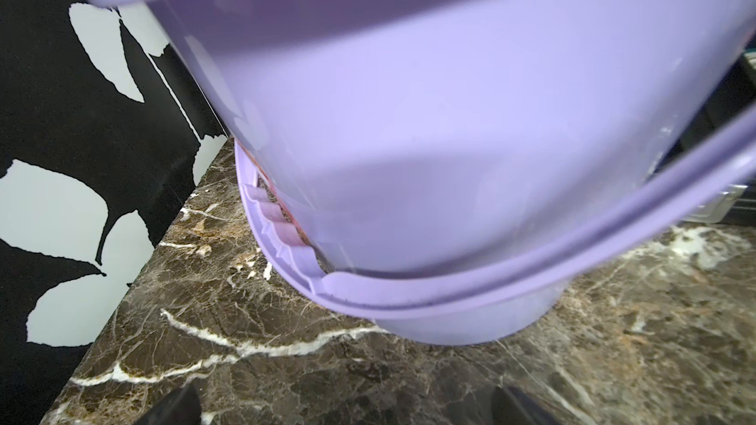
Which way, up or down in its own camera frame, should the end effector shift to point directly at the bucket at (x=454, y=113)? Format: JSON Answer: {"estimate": "up"}
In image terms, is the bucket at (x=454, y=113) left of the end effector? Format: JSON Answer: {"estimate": false}
